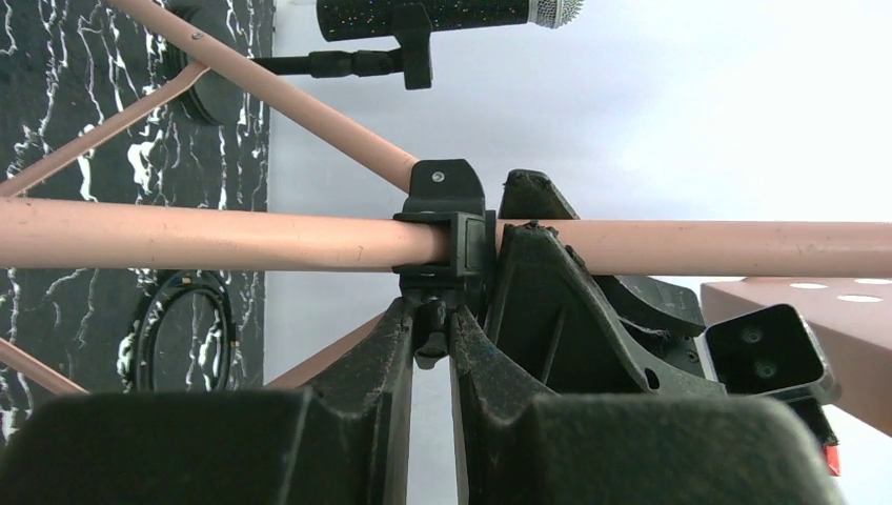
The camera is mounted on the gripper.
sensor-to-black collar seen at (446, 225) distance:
133mm
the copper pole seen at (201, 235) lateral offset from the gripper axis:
left 51mm
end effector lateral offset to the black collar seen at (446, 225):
right 5mm
